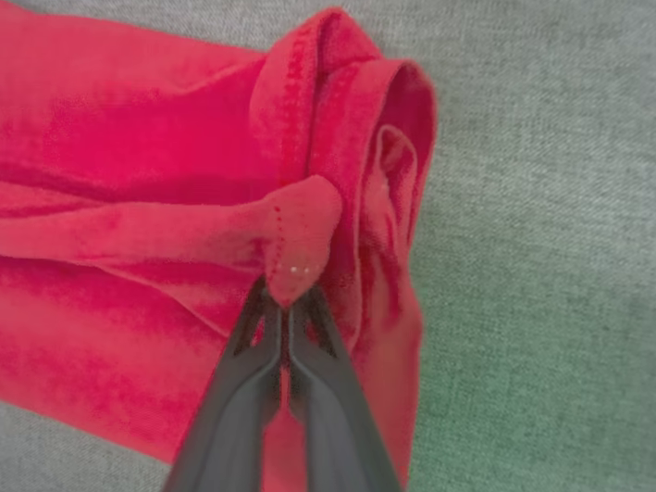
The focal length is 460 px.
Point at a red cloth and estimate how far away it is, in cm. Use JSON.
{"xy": [18, 184], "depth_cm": 14.4}
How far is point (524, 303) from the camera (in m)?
0.112
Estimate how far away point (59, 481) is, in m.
0.152
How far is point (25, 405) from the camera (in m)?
0.152
